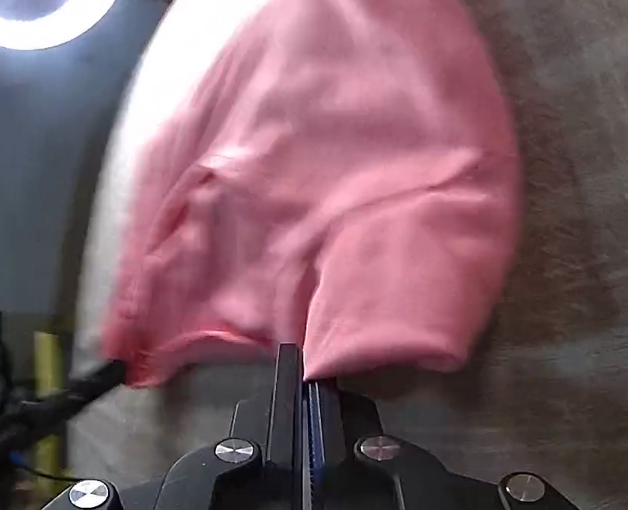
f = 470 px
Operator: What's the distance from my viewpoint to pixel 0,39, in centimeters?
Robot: 51.1
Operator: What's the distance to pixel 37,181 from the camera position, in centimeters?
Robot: 218.8
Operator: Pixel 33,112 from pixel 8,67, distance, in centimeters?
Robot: 29.4
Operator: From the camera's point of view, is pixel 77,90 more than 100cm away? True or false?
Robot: True.
